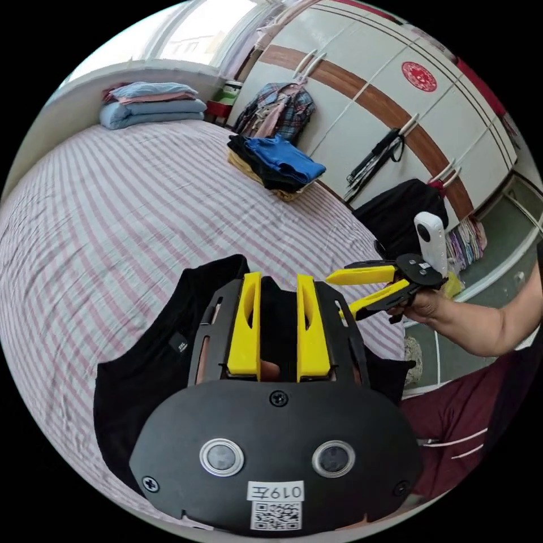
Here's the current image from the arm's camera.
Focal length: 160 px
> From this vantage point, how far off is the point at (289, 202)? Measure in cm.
I'd say 57.6 cm.
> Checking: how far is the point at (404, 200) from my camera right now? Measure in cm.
103.2 cm.
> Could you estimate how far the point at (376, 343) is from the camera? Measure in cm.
43.5 cm.
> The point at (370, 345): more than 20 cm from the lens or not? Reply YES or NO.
YES.
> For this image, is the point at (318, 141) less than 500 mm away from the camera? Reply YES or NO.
NO.
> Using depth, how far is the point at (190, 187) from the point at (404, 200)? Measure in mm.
Just about 1593 mm.
